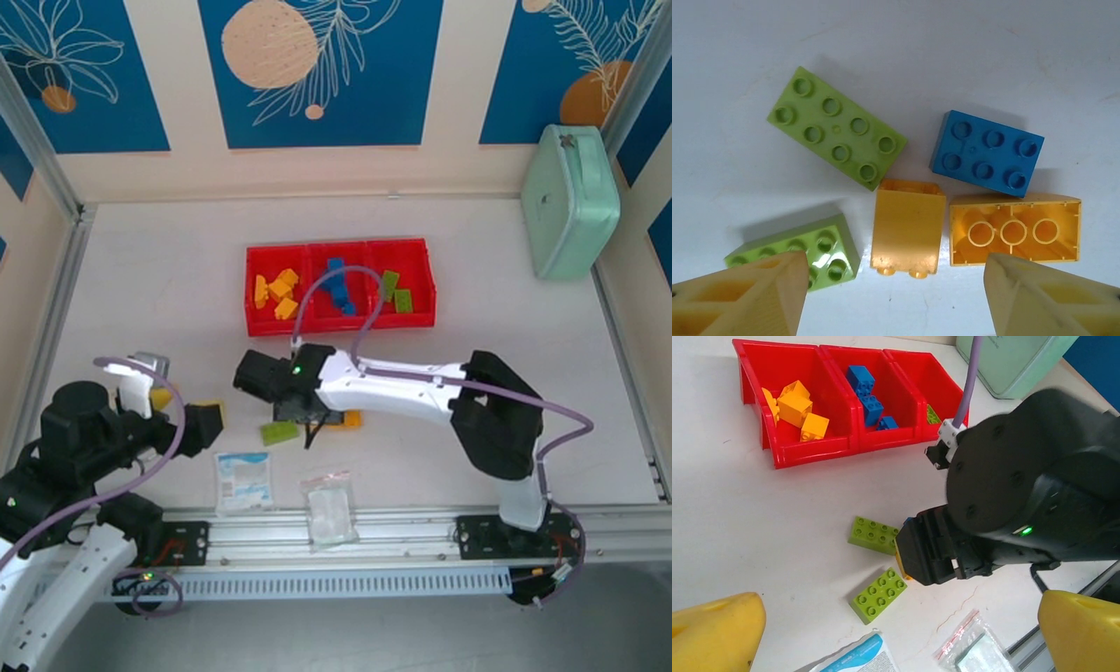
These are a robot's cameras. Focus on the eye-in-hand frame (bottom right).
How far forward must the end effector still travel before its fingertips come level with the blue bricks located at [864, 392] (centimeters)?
41.8

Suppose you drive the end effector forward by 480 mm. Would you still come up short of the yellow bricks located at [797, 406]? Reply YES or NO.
NO.

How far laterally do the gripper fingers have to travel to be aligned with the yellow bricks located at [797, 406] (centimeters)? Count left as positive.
+14.9

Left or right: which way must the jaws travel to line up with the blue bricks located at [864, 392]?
left

